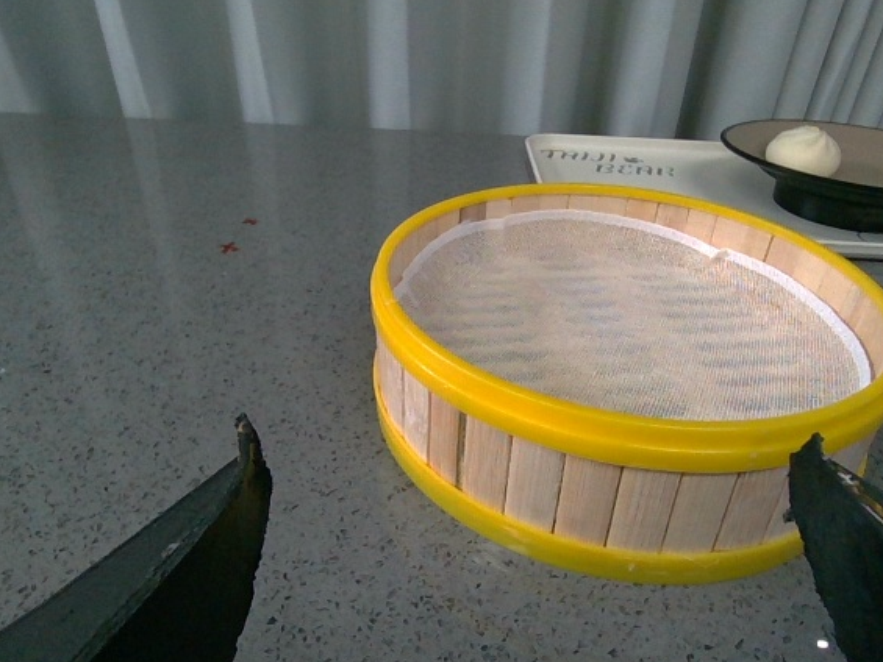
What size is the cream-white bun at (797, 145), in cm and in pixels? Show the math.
Physical size ≈ 5.5 cm
Opposite edges: (772, 139), (840, 156)
Apparent size = √((840 − 772)² + (156 − 139)²) = 70 px
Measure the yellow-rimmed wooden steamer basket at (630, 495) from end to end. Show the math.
Physical size ≈ 17.1 cm
Opposite edges: (376, 333), (874, 432)
Apparent size = √((874 − 376)² + (432 − 333)²) = 508 px
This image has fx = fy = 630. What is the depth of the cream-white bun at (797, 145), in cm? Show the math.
Distance = focal length × physical size ÷ apparent size = 630 × 5.5 ÷ 70 = 49.5 cm
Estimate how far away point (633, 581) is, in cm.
20.8
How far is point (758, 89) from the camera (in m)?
0.68
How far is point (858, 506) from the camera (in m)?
0.08
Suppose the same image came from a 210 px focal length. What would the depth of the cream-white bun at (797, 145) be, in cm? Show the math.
Distance = focal length × physical size ÷ apparent size = 210 × 5.5 ÷ 70 = 16.5 cm
